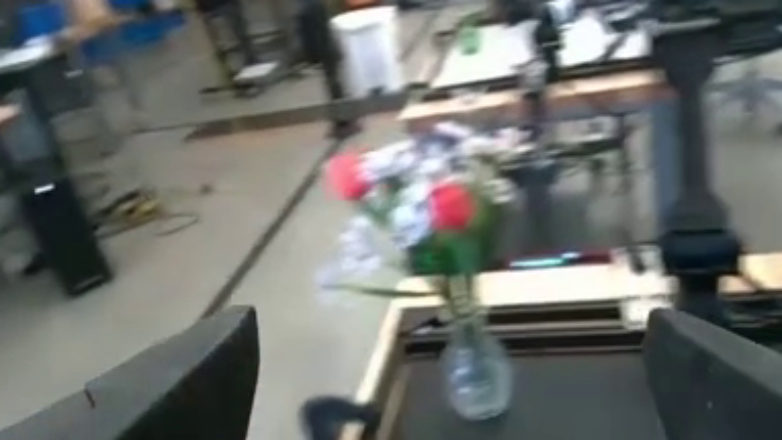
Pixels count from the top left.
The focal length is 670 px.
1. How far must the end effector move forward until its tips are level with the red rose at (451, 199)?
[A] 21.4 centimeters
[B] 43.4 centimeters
B
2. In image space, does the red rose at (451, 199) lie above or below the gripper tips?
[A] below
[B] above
B
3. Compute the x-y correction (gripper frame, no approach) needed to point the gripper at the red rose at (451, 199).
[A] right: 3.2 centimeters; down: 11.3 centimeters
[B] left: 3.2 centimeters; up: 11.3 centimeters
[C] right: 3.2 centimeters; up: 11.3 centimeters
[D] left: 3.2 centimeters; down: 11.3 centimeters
A
